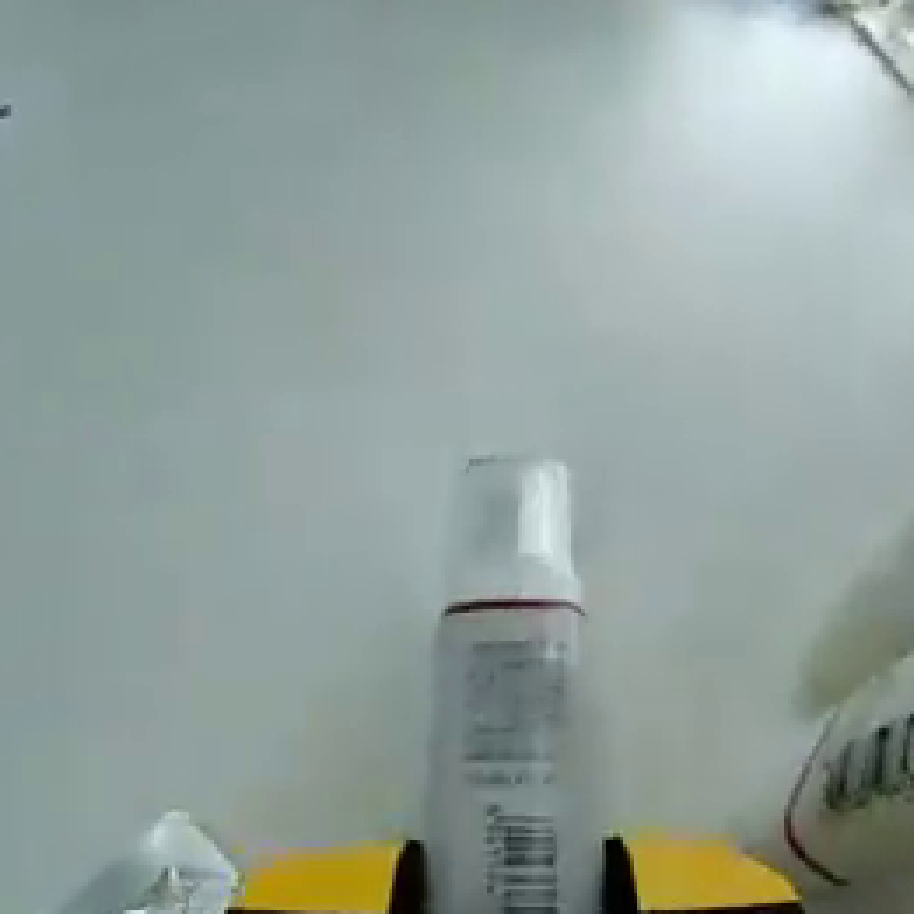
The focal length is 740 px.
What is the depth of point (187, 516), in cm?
17.0
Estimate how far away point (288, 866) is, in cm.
9.6
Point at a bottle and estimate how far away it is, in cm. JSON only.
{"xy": [509, 821], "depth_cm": 10.1}
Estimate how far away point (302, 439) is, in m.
0.19
